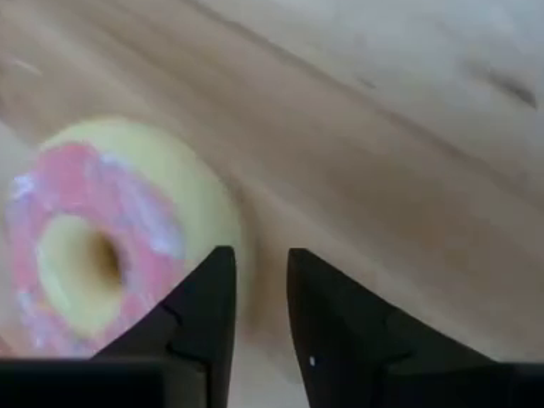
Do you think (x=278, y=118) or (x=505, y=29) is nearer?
(x=505, y=29)

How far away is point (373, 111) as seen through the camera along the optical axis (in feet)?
0.376

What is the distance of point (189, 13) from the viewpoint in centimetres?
12.9

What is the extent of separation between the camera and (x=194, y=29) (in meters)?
0.129

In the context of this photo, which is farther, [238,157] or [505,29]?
[238,157]

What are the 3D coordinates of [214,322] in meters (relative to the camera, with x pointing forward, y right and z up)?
(0.069, -0.009, -0.018)

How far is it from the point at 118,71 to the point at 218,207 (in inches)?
2.26

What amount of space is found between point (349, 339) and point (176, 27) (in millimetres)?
103

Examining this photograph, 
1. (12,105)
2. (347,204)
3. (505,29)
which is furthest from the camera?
(12,105)

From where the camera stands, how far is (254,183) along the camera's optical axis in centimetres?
13.1

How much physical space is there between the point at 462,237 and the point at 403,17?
0.052 m

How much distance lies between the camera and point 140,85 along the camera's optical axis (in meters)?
0.141

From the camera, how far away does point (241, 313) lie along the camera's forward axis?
0.140 m

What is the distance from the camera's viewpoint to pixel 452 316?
4.57 inches

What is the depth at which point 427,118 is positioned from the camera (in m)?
0.110

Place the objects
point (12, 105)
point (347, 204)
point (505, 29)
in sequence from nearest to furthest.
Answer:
point (505, 29) < point (347, 204) < point (12, 105)

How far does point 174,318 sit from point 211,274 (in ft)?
0.065

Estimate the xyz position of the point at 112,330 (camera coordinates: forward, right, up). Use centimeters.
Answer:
(13.1, -4.7, -3.7)

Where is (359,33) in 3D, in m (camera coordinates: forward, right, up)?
(0.112, 0.021, 0.041)

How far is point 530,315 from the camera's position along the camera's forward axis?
0.109 metres

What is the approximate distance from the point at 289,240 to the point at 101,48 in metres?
0.087
